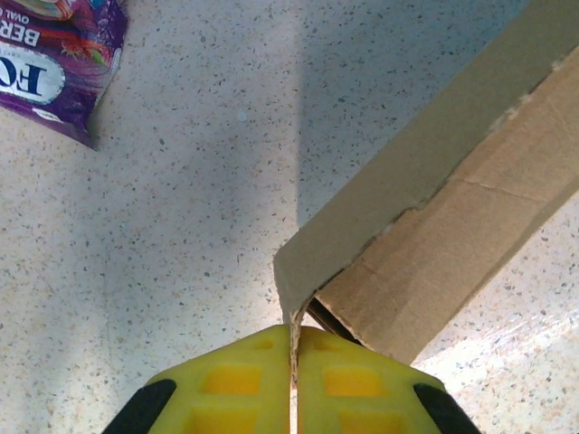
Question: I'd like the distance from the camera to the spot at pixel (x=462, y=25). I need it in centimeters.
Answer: about 24.4 centimeters

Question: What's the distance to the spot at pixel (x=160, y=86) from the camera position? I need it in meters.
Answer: about 0.269 meters

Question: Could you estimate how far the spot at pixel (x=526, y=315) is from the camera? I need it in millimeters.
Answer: about 219 millimeters

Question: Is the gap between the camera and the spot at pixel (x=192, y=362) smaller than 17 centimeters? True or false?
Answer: true

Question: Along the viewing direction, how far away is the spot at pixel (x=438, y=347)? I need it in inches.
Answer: about 8.8 inches

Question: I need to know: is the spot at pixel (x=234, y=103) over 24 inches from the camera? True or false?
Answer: false

